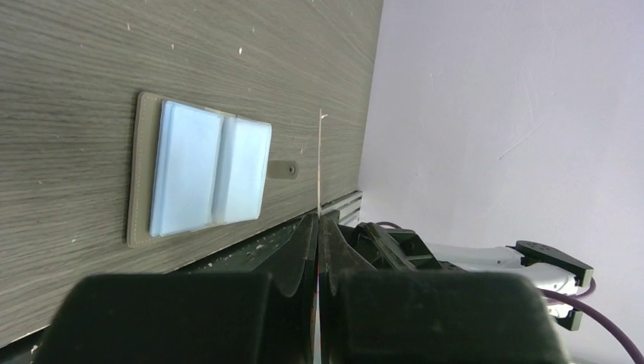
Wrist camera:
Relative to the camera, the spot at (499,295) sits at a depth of 3.2 centimetres.
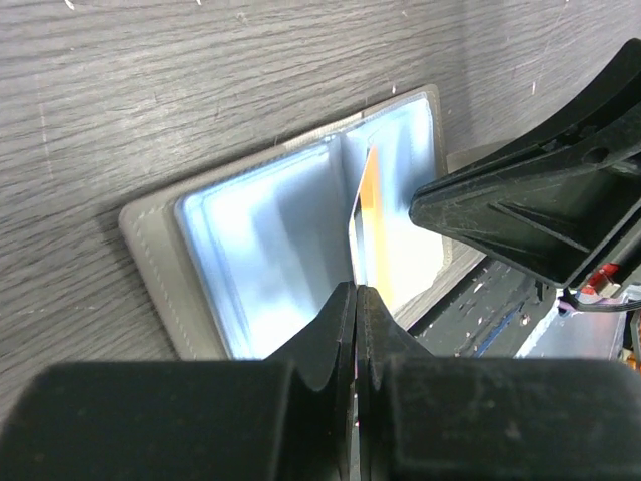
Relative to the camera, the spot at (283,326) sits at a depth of 17.3 centimetres.
